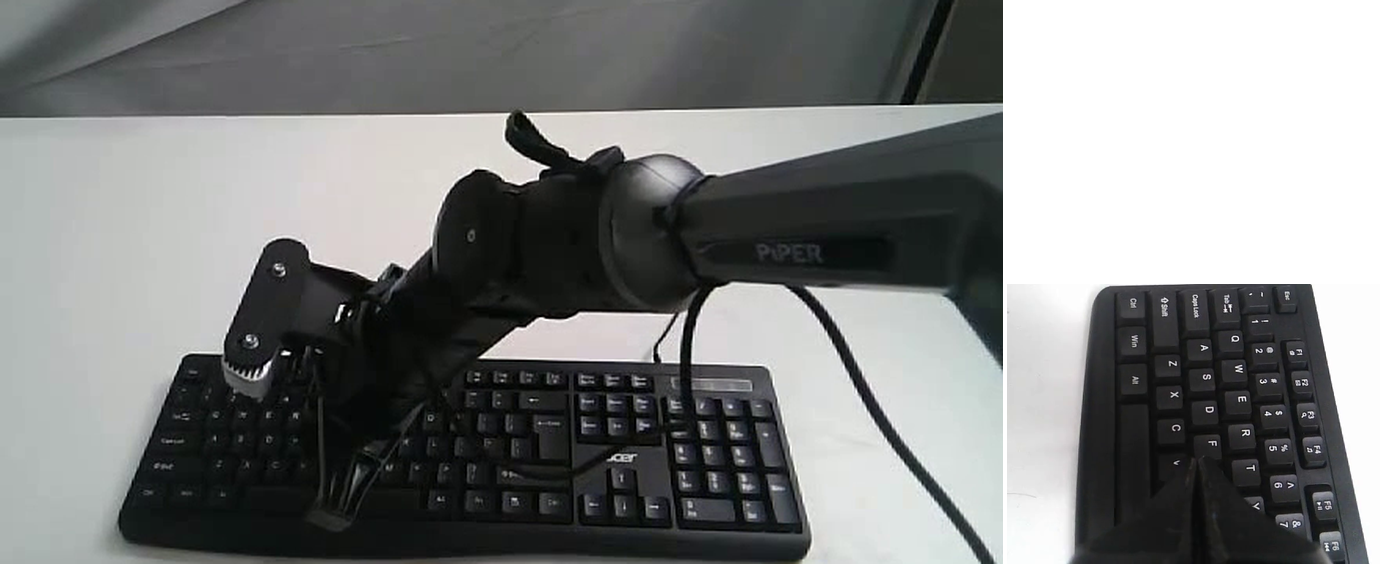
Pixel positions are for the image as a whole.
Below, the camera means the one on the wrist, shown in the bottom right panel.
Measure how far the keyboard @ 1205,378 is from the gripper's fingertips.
About 6.7 centimeters
